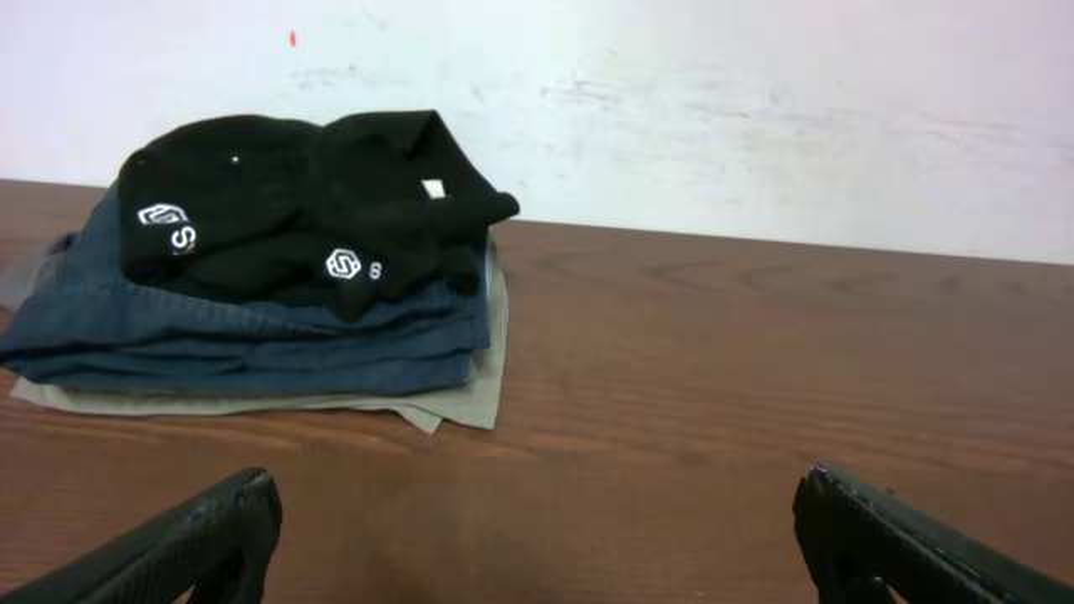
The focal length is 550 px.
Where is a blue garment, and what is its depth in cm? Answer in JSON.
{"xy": [106, 333], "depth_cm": 28.2}
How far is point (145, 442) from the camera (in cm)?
30.2
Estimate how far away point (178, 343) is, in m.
0.299
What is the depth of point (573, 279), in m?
0.514
